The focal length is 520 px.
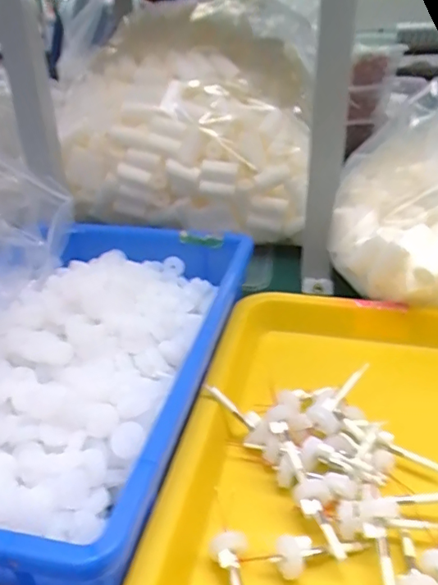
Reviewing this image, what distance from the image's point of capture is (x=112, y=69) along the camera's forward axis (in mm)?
611

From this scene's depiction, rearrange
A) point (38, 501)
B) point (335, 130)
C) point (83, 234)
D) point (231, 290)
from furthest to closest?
1. point (83, 234)
2. point (335, 130)
3. point (231, 290)
4. point (38, 501)

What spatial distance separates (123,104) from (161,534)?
469 mm

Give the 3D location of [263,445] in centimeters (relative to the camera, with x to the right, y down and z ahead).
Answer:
(2.9, 9.9, 33.5)

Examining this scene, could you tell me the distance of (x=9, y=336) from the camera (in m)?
0.387

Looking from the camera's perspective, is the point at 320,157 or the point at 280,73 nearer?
the point at 320,157

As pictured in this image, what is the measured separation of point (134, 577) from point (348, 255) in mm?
331

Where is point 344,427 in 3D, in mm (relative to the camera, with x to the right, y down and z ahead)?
(80, 86, 335)

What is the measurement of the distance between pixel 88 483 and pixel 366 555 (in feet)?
0.512

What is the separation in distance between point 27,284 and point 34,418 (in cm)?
16.8

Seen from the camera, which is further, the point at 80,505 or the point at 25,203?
the point at 25,203

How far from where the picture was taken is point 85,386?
0.336 m

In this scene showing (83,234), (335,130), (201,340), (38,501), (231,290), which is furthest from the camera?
(83,234)

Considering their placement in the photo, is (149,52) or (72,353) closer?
(72,353)

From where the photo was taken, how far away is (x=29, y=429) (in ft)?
1.047

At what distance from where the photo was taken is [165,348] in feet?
1.237

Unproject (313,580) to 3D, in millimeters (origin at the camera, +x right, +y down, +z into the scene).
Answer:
(49, 150, 270)

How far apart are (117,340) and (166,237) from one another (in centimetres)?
18.4

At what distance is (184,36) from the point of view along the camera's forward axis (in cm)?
59.5

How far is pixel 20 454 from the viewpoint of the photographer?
309mm

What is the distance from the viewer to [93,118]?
0.590m

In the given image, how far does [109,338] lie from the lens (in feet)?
1.224

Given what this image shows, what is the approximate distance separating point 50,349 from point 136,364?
0.070 m
